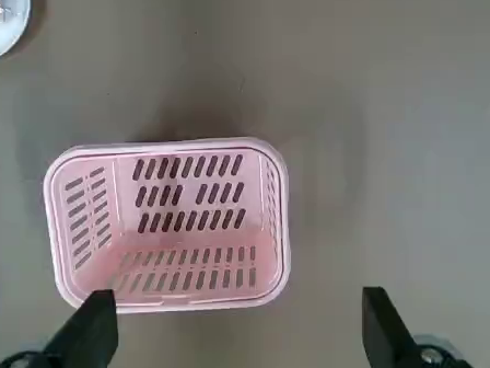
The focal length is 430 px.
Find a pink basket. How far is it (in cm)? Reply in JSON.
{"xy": [175, 225], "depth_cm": 63.6}
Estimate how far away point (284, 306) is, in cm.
65.7
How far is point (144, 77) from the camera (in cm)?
60.5
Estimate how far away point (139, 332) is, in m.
0.663
